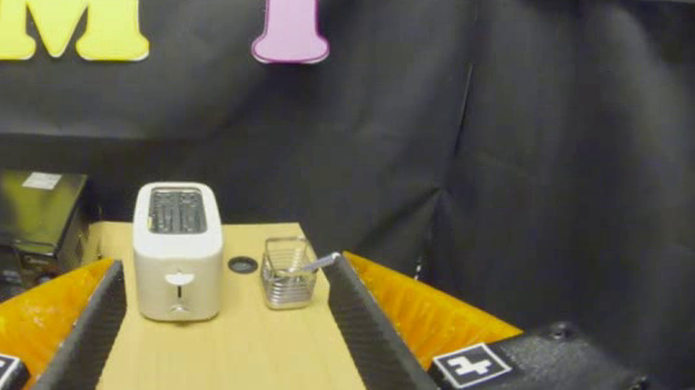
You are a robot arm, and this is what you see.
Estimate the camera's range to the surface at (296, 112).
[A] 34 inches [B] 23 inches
[A]
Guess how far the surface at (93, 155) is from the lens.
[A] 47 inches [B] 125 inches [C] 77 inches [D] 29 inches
[D]
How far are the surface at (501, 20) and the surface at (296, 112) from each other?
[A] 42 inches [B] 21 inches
[B]
